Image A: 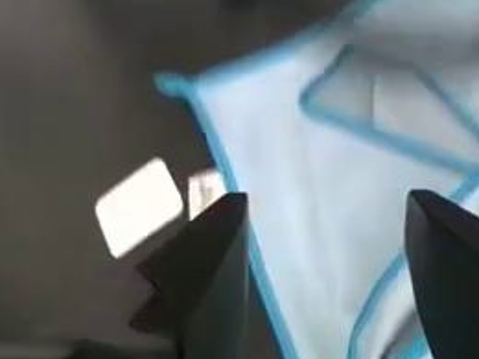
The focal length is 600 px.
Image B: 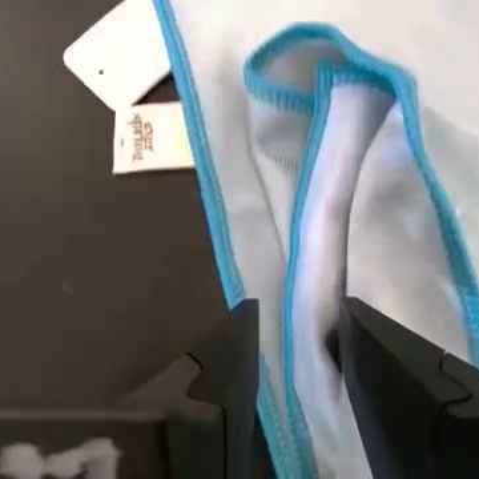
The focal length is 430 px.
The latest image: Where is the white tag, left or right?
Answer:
Left.
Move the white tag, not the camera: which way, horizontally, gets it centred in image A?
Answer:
Right.
